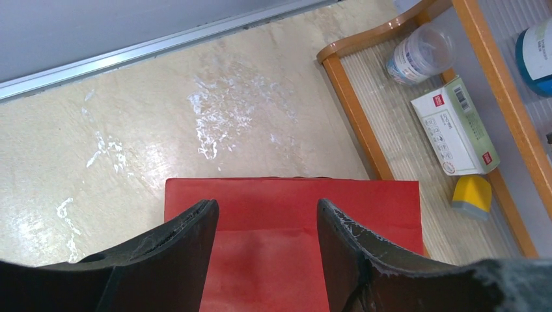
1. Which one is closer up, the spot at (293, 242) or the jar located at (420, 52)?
spot at (293, 242)
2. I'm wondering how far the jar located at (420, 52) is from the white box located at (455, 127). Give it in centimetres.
9.6
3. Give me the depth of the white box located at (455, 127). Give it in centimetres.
32.4
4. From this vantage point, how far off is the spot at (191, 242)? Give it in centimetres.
10.3
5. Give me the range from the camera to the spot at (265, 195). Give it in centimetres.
22.2
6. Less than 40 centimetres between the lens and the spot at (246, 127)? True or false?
True
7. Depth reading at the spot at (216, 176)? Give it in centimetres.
29.9
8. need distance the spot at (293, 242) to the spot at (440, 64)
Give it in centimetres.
26.3
